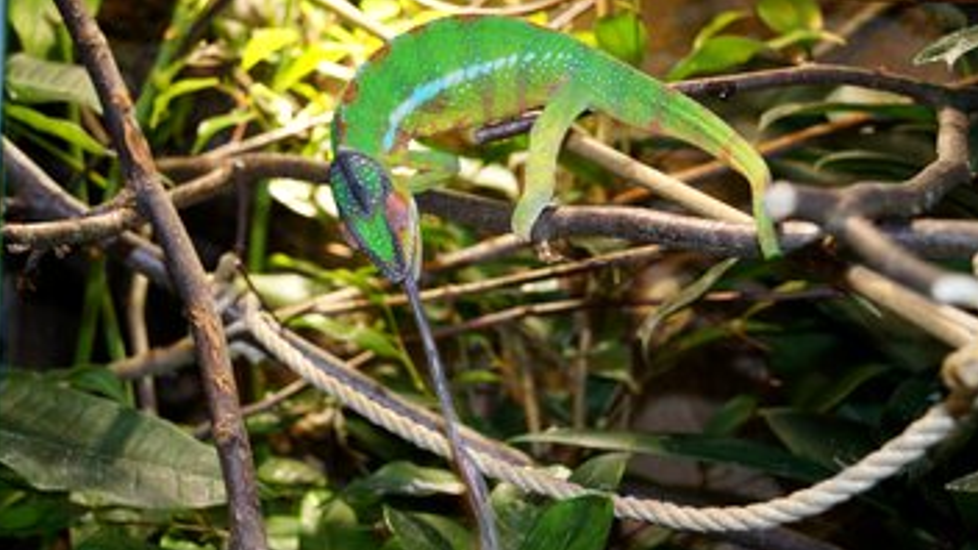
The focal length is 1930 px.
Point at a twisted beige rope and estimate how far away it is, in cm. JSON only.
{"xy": [548, 479], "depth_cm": 65.6}
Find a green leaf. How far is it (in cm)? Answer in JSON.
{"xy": [687, 451], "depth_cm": 74.6}
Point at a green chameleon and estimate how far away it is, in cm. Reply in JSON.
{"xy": [482, 95], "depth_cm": 63.7}
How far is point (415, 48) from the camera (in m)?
0.631
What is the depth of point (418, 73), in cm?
63.1
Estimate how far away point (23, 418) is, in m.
0.718
